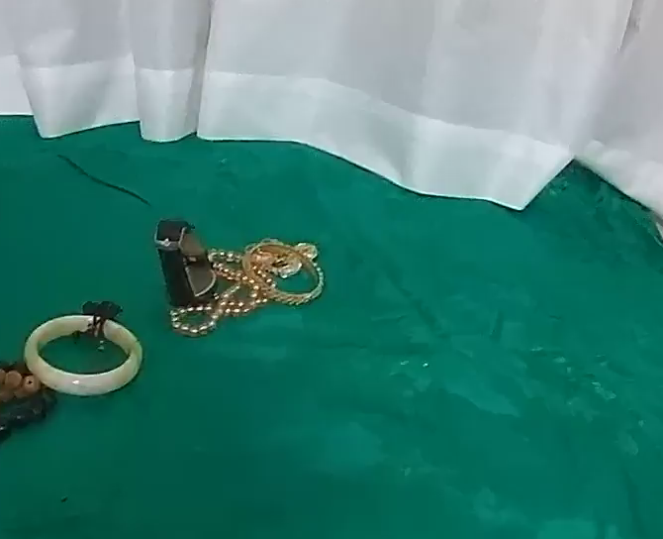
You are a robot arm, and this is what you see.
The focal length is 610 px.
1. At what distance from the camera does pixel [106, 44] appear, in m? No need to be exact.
0.68 metres
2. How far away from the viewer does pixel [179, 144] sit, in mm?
700 millimetres
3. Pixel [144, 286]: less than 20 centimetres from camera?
Nope
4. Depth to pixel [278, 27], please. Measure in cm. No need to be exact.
66 centimetres
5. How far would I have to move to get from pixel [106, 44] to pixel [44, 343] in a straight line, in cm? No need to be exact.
46 centimetres
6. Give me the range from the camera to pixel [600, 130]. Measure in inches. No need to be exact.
30 inches
